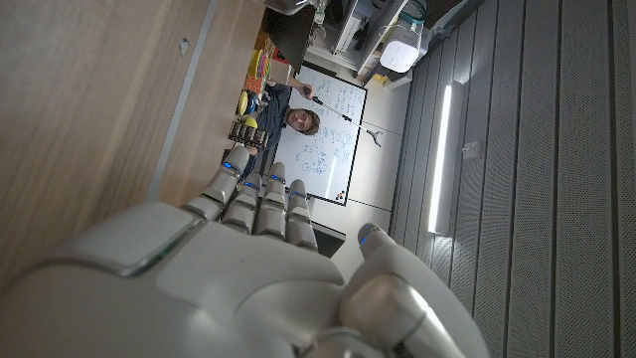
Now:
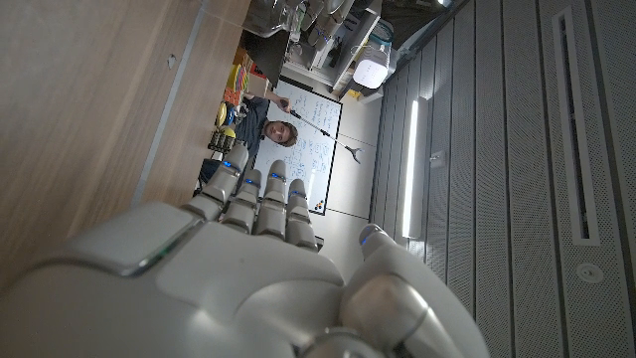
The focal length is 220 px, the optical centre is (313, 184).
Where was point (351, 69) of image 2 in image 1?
[378, 51]
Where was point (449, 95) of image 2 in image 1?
[489, 79]
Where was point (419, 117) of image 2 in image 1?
[453, 104]
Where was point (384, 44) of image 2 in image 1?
[415, 22]
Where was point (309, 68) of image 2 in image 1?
[333, 51]
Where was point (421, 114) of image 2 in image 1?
[455, 100]
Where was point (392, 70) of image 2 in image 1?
[423, 51]
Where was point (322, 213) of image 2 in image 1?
[343, 203]
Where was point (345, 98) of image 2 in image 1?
[370, 84]
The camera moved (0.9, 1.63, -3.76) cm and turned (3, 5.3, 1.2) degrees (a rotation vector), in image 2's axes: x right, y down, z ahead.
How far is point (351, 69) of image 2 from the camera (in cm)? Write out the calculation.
Same point in image 1: (378, 51)
Lens distortion: small, but non-square pixels can throw off triangulation
Estimated depth ≈ 230.5 cm
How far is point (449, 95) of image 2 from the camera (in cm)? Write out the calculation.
Same point in image 1: (489, 79)
Lens distortion: small, but non-square pixels can throw off triangulation
Estimated depth ≈ 188.9 cm
